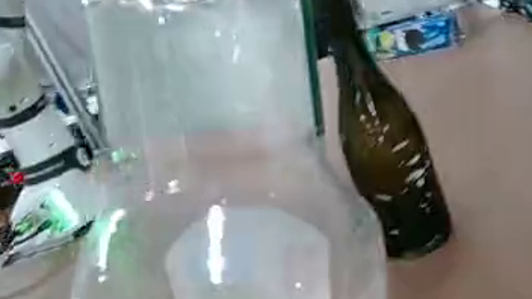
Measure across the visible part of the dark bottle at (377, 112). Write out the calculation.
Actual size ≈ 7.0 cm
Edges: (339, 128), (405, 102)
Apparent size = √((405 - 339)² + (128 - 102)²) = 71 px
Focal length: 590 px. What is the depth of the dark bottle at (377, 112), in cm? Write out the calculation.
Distance = focal length · actual size / apparent size = 590 · 7.0 / 71 = 58.2 cm
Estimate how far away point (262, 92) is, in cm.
9.9
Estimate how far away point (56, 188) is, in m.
1.085
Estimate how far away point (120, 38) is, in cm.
9.5
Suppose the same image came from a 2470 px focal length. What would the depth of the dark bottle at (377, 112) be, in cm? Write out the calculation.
Distance = focal length · actual size / apparent size = 2470 · 7.0 / 71 = 243.5 cm
